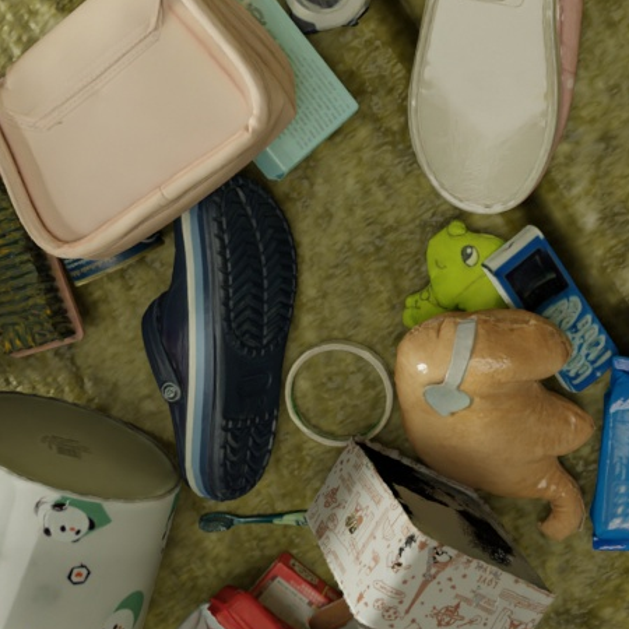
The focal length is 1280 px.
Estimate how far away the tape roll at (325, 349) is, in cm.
100.8
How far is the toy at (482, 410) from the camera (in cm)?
96.0
